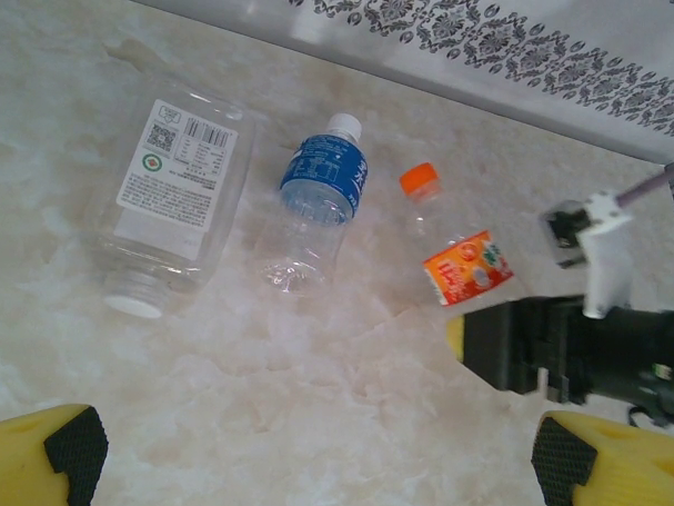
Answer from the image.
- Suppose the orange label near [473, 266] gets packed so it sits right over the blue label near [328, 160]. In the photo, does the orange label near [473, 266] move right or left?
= left
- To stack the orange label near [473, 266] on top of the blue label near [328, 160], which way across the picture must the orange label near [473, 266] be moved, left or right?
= left
